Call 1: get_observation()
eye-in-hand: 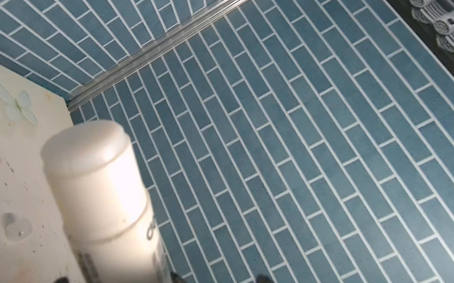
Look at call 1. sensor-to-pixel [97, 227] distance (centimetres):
6.5
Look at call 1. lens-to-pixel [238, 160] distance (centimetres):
73.7
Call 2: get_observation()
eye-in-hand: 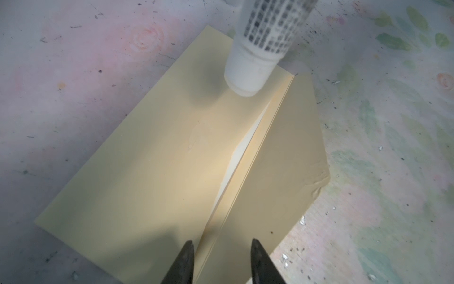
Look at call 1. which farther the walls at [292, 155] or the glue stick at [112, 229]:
walls
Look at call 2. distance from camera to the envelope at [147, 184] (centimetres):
12.2
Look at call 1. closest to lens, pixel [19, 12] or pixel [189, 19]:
pixel [19, 12]
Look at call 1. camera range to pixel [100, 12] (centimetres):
56.2
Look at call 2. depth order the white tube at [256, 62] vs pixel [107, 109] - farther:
pixel [107, 109]
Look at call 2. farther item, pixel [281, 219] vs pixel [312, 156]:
pixel [312, 156]
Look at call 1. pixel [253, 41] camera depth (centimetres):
78.0
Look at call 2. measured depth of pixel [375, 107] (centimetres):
17.7
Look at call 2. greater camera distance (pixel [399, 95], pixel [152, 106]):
pixel [399, 95]
